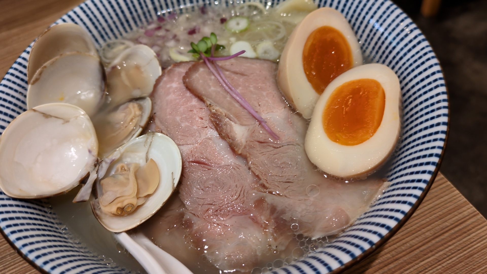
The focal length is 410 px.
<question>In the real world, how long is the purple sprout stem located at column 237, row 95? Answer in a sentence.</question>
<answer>Based on the photo, the length of the purple sprout stem located at column 237, row 95 is estimated at 2.3 inches.</answer>
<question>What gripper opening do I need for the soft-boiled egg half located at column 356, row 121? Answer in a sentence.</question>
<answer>The true width of the soft-boiled egg half located at column 356, row 121 is 1.5 inches.</answer>
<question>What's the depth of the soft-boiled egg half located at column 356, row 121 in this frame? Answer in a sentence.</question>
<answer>The camera sees the soft-boiled egg half located at column 356, row 121 at a depth of 6.9 inches.</answer>
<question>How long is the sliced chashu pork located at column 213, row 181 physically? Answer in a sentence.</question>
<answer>The true length of the sliced chashu pork located at column 213, row 181, not its pixel size, is 3.8 inches.</answer>
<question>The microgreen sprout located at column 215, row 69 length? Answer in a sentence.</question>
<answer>Based on the photo, the length of the microgreen sprout located at column 215, row 69 is estimated at 2.6 inches.</answer>
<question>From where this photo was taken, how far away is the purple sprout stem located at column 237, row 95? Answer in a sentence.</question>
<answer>The scene depth at the purple sprout stem located at column 237, row 95 is 8.0 inches.</answer>
